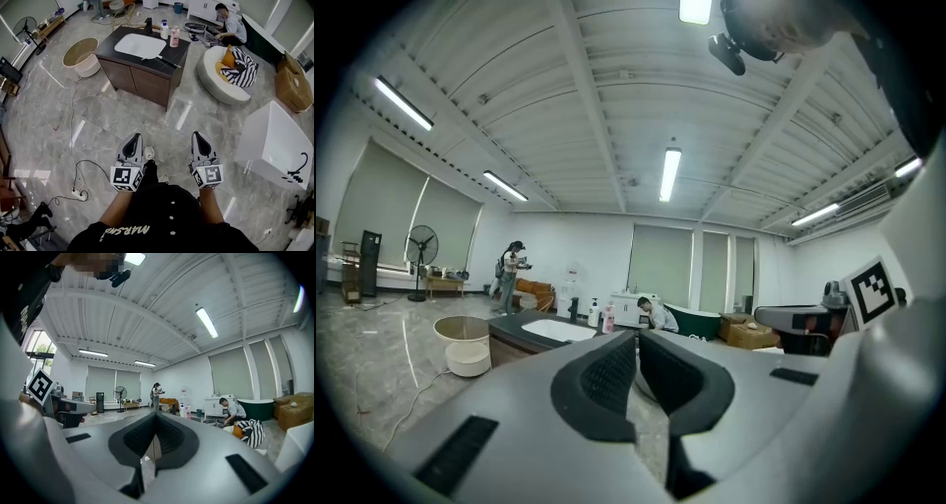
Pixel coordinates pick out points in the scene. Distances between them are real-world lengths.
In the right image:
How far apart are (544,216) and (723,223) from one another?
4760 millimetres

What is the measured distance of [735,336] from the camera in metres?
1.993

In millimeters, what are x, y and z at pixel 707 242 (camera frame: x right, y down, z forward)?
(1870, -291, 3476)

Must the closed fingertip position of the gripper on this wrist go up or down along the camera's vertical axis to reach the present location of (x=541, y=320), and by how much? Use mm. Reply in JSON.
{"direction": "down", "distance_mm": 429}

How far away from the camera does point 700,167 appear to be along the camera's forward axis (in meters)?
1.918

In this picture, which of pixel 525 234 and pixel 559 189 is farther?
pixel 525 234

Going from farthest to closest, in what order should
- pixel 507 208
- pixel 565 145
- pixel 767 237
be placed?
pixel 507 208
pixel 767 237
pixel 565 145

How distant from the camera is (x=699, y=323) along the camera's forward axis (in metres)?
2.585

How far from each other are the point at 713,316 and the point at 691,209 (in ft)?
7.906

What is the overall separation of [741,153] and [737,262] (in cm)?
275.4

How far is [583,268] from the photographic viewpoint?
11.478 ft

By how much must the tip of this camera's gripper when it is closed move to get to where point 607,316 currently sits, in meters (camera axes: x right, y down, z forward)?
(-0.160, 0.338, 0.756)

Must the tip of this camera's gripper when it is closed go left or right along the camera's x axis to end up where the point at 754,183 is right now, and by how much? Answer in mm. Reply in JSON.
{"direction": "right", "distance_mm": 2035}

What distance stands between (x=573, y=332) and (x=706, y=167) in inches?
100.53

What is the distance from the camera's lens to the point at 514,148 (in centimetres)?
167.2

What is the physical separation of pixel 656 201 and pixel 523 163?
277.9 centimetres

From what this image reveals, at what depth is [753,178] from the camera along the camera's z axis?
6.028ft

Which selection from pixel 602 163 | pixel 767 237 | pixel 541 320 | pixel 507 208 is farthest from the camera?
pixel 507 208

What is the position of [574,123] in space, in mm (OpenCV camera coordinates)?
(-701, -1578, 1372)

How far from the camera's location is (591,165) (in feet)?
7.249

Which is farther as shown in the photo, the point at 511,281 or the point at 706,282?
the point at 706,282

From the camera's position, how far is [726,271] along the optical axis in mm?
3332

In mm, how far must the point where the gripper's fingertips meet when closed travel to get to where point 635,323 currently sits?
2969

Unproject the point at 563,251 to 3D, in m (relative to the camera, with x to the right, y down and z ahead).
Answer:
(-1.774, -0.045, 3.605)

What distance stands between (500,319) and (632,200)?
10.230 feet

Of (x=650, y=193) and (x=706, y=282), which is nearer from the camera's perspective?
(x=650, y=193)

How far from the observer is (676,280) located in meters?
3.414
